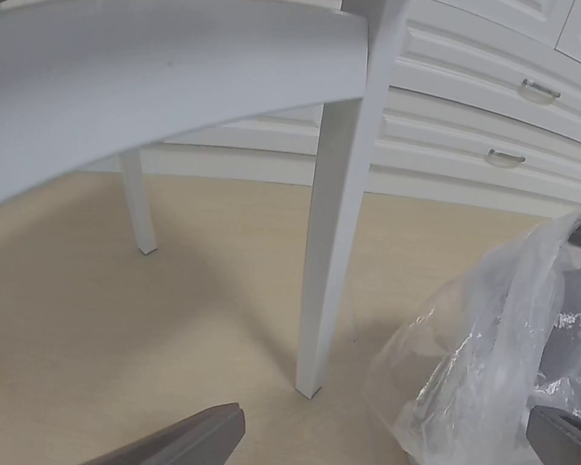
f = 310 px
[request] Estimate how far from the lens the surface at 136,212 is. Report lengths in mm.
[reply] 505 mm
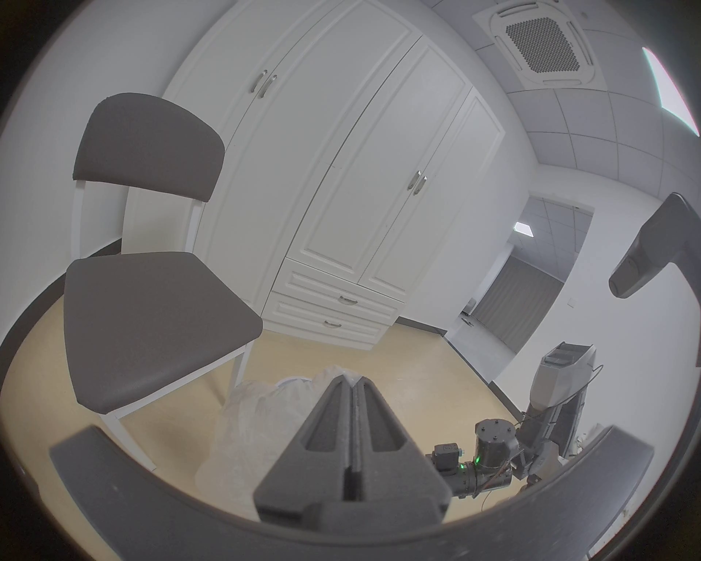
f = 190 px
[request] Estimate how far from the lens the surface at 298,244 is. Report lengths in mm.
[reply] 815 mm
